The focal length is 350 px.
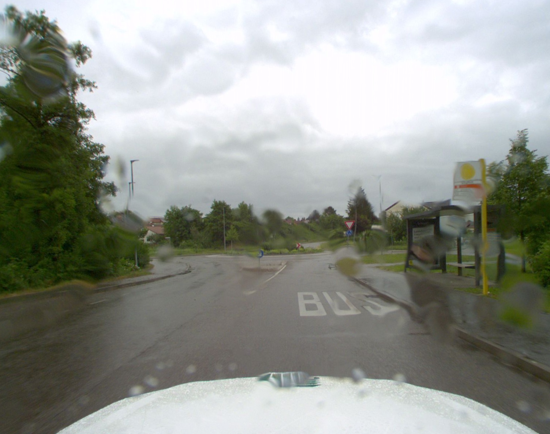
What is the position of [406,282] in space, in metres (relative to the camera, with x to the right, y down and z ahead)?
(4.58, 2.29, 12.10)

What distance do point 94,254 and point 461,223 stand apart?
16.7 metres

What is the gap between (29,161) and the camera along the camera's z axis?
17.0 m

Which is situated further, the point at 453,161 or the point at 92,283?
the point at 92,283

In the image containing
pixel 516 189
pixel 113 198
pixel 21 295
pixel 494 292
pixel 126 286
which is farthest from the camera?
pixel 113 198

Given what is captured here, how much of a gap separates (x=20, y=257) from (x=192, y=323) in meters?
12.3

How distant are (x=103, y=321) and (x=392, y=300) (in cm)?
711

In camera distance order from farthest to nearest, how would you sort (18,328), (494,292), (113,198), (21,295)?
(113,198) > (21,295) > (494,292) > (18,328)

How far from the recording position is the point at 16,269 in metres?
13.5

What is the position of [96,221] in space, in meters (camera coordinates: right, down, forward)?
(-13.60, 0.38, 27.53)

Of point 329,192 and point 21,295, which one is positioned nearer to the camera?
point 21,295

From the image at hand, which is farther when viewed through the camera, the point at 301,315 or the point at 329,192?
the point at 329,192

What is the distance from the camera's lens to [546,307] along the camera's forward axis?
671 cm

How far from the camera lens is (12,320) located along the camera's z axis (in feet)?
27.5

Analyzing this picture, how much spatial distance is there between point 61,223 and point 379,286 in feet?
45.9

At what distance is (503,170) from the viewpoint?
18602mm

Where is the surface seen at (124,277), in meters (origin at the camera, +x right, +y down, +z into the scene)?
(-8.39, 3.40, 19.98)

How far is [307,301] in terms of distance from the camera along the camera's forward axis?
9716 millimetres

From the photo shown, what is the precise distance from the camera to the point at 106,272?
1825 cm

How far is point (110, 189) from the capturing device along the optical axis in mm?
26712

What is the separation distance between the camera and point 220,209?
79272mm

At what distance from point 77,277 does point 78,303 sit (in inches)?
237

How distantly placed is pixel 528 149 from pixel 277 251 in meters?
28.2
